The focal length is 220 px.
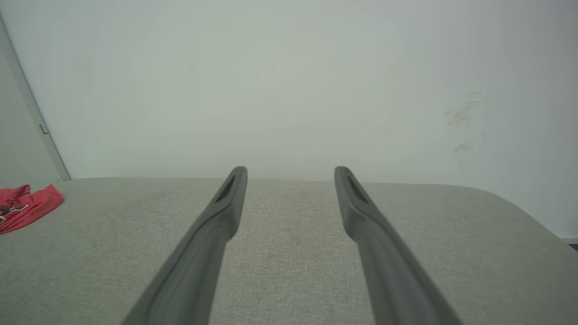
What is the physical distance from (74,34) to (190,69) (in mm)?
404

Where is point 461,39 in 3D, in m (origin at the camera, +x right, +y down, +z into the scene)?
(0.421, -0.293, 0.510)

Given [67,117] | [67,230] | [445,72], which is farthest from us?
[67,117]

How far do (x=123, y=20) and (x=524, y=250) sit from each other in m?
1.017

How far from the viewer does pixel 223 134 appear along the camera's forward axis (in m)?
0.700

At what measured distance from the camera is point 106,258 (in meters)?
0.296

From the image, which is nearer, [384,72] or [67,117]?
[384,72]

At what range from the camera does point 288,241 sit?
31.1cm

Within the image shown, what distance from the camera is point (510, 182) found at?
2.029 ft

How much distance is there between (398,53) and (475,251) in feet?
1.541

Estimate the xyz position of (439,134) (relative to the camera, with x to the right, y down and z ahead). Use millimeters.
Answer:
(423, -71, 601)

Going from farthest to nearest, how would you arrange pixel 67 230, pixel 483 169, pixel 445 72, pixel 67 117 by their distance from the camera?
pixel 67 117 → pixel 483 169 → pixel 445 72 → pixel 67 230

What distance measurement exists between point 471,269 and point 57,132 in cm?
126.7

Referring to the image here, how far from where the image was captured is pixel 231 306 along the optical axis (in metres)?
0.230

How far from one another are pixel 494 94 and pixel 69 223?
979mm

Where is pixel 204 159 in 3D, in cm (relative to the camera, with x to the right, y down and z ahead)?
(-28.2, -0.3, 74.7)

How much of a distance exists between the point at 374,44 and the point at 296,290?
57.0 centimetres

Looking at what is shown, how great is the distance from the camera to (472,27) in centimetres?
49.7

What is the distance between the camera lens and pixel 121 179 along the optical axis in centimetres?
58.8

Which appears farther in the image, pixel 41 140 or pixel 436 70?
pixel 41 140

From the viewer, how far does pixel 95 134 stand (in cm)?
78.2

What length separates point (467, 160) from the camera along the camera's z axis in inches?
24.21

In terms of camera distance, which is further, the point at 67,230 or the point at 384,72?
the point at 384,72
